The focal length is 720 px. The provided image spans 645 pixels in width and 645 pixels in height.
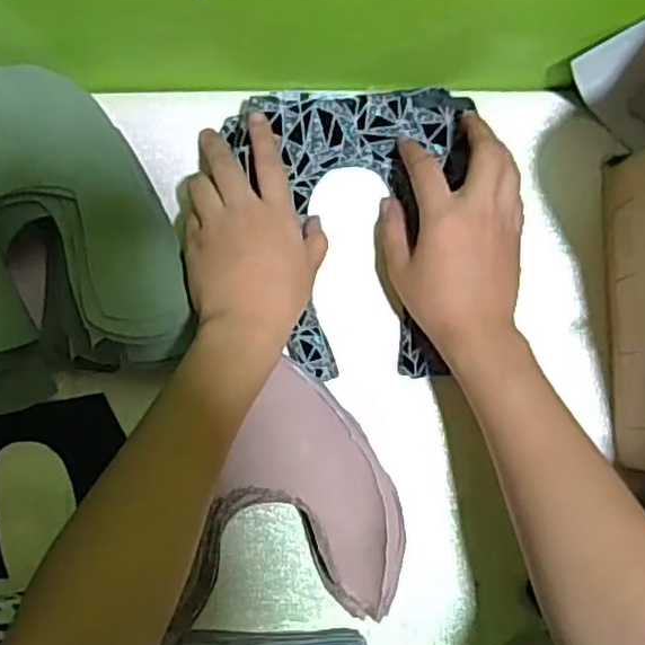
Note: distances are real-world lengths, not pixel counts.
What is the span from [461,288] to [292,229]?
0.106 meters

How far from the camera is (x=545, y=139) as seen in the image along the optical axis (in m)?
0.511

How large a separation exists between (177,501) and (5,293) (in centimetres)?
19.0

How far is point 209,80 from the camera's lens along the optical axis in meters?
0.487

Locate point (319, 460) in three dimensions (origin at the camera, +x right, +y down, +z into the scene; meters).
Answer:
(-0.002, 0.088, 0.449)

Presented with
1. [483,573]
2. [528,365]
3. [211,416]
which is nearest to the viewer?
[211,416]

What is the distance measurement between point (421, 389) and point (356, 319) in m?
0.064

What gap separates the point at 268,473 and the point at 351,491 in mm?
53

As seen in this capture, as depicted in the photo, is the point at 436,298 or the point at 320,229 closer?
the point at 436,298

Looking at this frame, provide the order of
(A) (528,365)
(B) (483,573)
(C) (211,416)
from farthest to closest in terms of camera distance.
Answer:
(B) (483,573)
(A) (528,365)
(C) (211,416)

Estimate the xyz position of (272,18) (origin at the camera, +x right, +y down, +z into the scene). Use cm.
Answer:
(-2.9, -16.3, 41.5)

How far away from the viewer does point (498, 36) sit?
0.451 metres

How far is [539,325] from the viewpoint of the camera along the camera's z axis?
51.7 centimetres

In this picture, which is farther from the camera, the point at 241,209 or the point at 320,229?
the point at 320,229

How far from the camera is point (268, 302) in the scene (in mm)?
410

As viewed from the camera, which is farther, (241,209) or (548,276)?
(548,276)

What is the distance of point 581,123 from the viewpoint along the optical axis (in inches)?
19.79

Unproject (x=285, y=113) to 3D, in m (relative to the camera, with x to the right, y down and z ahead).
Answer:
(-0.025, -0.131, 0.480)

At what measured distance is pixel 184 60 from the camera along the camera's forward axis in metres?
0.466

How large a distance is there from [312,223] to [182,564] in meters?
0.243

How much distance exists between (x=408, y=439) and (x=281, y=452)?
0.092 meters

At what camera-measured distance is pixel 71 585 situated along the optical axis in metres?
0.291

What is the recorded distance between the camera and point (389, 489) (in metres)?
0.451
